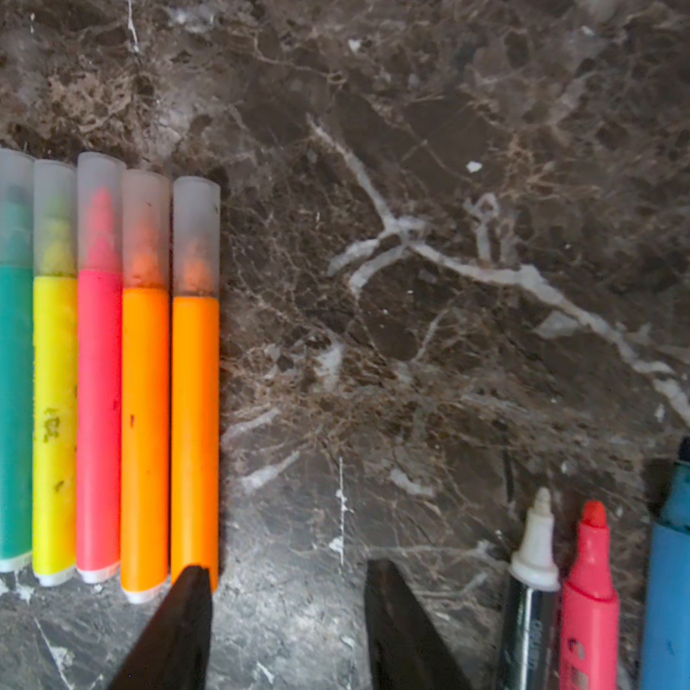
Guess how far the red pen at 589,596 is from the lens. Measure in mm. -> 133
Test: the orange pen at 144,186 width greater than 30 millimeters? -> no
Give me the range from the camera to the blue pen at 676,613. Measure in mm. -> 130
